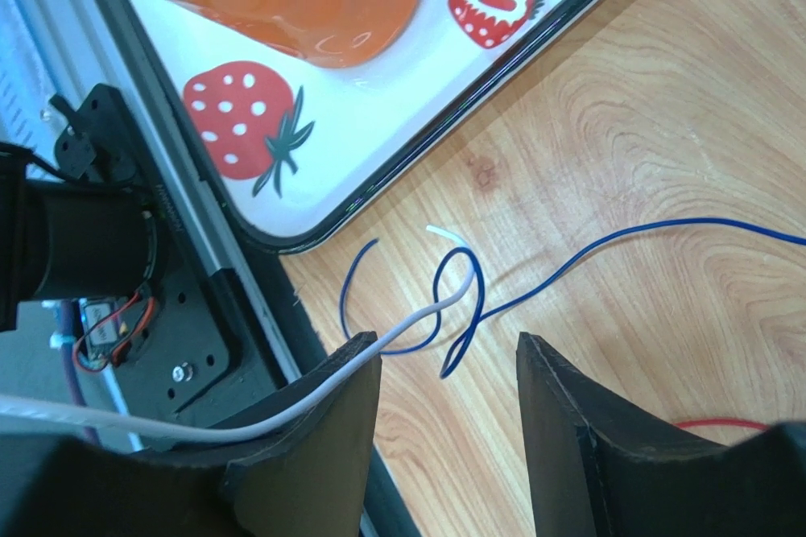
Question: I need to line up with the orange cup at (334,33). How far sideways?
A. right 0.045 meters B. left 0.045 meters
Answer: B.

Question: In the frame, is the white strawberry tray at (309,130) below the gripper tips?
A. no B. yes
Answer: A.

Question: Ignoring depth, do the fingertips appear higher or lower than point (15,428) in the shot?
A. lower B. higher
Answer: B.

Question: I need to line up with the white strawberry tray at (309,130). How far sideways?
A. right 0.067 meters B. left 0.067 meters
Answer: B.

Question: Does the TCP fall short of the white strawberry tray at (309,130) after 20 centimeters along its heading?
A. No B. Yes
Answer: A.

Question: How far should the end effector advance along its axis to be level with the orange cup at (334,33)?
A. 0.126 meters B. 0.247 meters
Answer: A.

